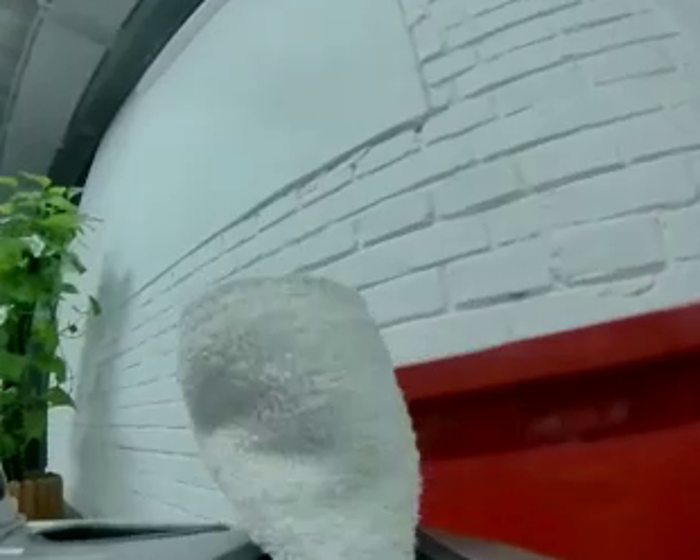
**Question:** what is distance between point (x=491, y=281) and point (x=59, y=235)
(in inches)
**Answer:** Around 53.4 inches.

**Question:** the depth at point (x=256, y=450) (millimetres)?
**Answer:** Around 69 millimetres.

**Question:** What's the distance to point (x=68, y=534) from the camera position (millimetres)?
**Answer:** Around 100 millimetres.

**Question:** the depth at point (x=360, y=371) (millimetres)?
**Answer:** Around 72 millimetres.

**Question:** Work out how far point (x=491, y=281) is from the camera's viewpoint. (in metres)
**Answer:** Around 0.384 metres.

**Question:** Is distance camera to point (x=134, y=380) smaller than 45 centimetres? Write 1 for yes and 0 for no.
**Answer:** 0

